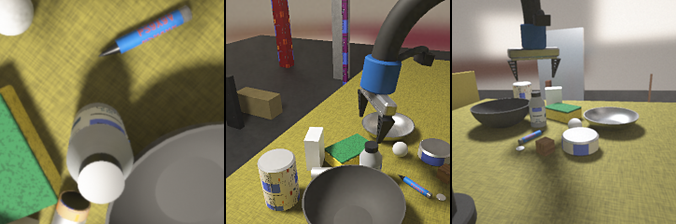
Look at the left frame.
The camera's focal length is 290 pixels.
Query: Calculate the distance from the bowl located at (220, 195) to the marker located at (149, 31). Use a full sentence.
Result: The Euclidean distance from the bowl located at (220, 195) to the marker located at (149, 31) measures 7.4 in.
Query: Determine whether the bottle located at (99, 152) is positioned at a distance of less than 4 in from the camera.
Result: no
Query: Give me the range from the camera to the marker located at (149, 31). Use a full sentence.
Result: The marker located at (149, 31) has a depth from the camera of 9.9 in.
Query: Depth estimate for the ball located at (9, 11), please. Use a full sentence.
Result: The camera's distance to the ball located at (9, 11) comes out to 8.4 in.
